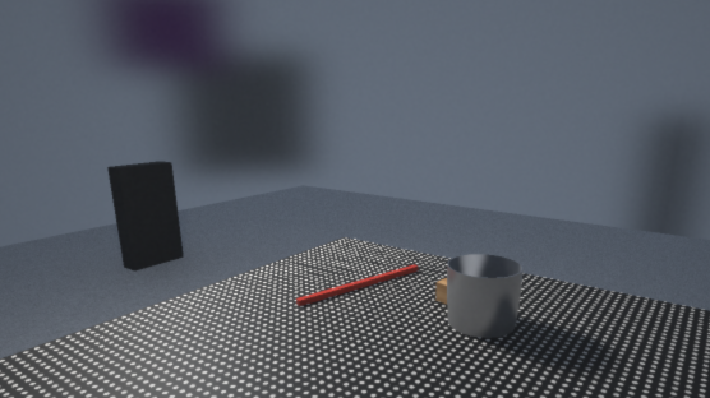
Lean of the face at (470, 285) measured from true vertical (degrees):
1
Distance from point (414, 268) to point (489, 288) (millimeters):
229
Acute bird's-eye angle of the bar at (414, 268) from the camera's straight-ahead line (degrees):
54
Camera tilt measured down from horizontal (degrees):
11
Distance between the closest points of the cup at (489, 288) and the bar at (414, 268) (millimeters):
136
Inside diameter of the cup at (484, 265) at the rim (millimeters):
80
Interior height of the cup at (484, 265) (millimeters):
67
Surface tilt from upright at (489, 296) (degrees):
1
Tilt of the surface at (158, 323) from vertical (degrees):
90
